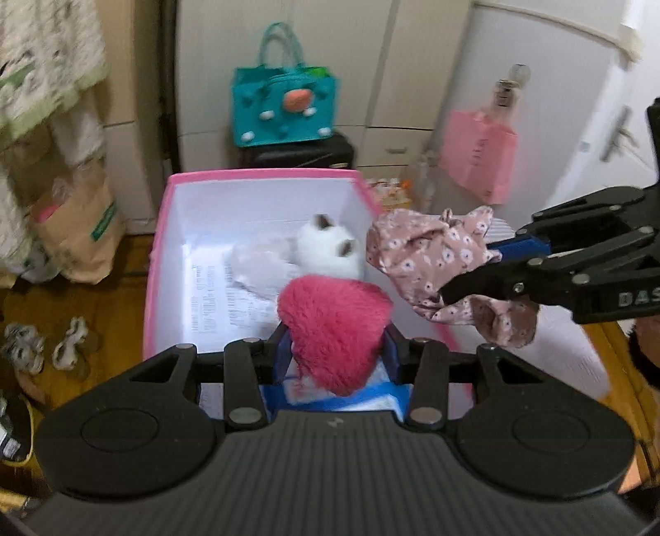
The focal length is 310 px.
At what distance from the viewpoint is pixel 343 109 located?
39.70 inches

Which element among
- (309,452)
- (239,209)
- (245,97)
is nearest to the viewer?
(309,452)

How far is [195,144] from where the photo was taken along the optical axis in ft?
2.905

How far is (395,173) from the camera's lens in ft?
4.364

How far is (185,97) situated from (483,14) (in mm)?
1107

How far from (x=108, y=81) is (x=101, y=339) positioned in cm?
86.7

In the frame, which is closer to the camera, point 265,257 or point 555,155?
point 265,257

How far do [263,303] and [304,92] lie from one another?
61.2 centimetres

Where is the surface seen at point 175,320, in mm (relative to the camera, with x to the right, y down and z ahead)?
(-137, 56, 238)

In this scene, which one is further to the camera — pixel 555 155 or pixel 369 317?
pixel 555 155

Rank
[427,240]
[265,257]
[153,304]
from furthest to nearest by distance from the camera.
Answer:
[265,257] > [153,304] > [427,240]

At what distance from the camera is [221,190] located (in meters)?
0.297

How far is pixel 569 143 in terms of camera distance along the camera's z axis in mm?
640

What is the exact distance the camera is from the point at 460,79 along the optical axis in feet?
3.314

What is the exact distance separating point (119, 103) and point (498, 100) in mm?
1263

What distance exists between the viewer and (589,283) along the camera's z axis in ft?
0.275

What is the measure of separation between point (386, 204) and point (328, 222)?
98.0 centimetres

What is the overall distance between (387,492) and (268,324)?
0.885ft

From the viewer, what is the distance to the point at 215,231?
1.089 ft

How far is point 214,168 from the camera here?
981mm

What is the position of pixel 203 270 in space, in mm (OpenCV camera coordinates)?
(-145, 17, 324)

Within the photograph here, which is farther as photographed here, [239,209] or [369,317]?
[239,209]

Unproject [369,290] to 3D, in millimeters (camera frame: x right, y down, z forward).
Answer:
(17, 17, 144)
